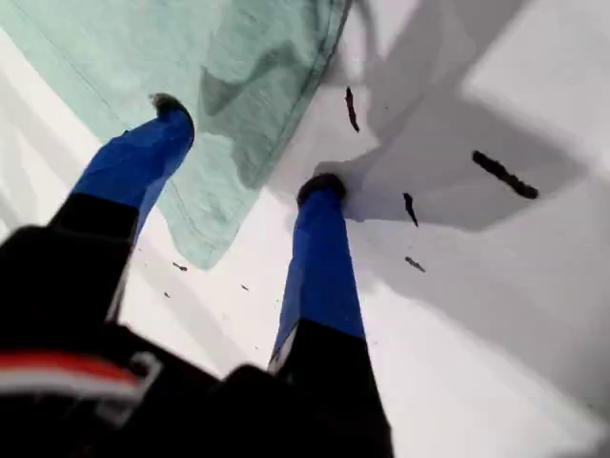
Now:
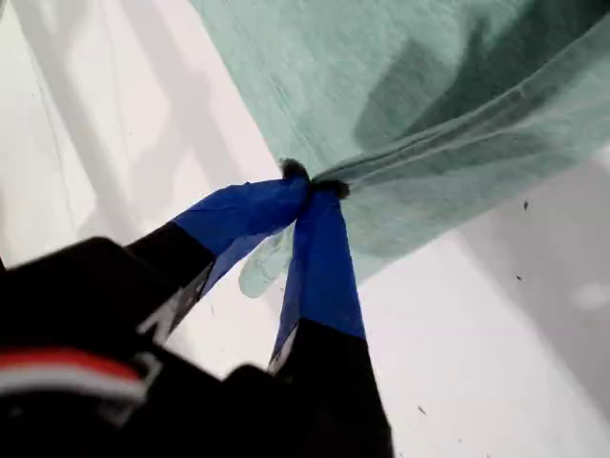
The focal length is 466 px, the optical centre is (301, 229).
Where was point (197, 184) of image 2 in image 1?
[44, 181]
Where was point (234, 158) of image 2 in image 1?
[45, 133]
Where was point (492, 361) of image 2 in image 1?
[265, 202]
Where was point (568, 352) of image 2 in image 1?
[298, 144]
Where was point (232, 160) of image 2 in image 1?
[45, 137]
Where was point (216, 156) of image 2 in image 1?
[37, 142]
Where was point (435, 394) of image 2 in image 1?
[260, 275]
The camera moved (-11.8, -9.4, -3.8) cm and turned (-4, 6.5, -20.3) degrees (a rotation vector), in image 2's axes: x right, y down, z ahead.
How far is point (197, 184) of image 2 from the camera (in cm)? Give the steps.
Same point in image 1: (44, 181)
Lens distortion: small
Without the rotation = (44, 181) rotated by (4, -6.5, 20.3) degrees = (9, 40)
Shift in x = 9 - 197 = -188 px
Pixels from centre = 9 - 301 = -292 px
Depth = (focal length * move right - pixels from centre * move ahead) / shift = (466 * (-11.8) - (-292) * (-3.8)) / (-188) = (-5498.8 - 1109.6) / (-188) = -6608.4 / (-188) = 35.2 cm
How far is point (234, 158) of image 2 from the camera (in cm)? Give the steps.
Same point in image 1: (45, 133)
Lens distortion: small
Without the rotation = (45, 133) rotated by (4, -6.5, 20.3) degrees = (26, -10)
Shift in x = 26 - 234 = -208 px
Pixels from centre = 26 - 301 = -275 px
Depth = (focal length * move right - pixels from centre * move ahead) / shift = (466 * (-11.8) - (-275) * (-3.8)) / (-208) = (-5498.8 - 1045) / (-208) = -6543.8 / (-208) = 31.5 cm
